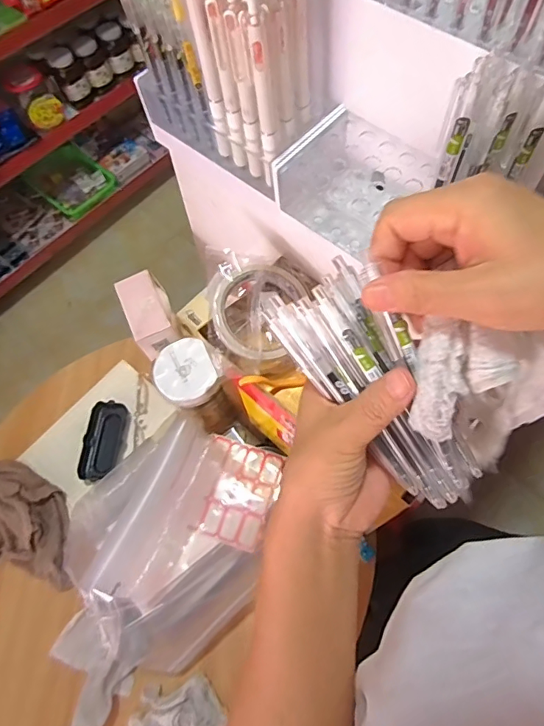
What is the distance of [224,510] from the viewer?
2.020 ft

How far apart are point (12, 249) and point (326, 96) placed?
1439mm

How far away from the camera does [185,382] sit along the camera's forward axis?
1.930 feet

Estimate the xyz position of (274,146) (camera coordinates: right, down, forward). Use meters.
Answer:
(0.003, -0.152, 0.319)

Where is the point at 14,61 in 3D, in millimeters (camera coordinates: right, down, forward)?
(-718, -852, 1317)

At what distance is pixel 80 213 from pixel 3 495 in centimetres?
113.9

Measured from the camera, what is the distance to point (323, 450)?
0.27 metres

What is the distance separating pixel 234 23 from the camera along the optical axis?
0.25 meters

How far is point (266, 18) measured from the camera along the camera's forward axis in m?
0.25

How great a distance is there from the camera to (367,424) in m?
0.25

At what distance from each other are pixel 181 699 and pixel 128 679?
0.08 meters

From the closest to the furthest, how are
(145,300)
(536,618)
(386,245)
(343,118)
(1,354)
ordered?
(386,245) → (536,618) → (343,118) → (145,300) → (1,354)

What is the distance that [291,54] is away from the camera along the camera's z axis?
0.28 metres

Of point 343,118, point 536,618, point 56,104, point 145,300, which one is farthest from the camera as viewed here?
point 56,104

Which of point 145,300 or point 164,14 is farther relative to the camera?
point 145,300

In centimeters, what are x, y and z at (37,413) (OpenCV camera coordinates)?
(-35.1, 7.1, 76.0)

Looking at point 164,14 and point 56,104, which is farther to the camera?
point 56,104

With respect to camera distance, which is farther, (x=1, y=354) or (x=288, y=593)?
(x=1, y=354)

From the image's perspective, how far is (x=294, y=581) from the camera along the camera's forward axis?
28.5cm

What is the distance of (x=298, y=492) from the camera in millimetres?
279

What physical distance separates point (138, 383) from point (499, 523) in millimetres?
986

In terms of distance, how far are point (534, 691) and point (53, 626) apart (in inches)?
23.68

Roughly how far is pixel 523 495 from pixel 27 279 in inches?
63.06
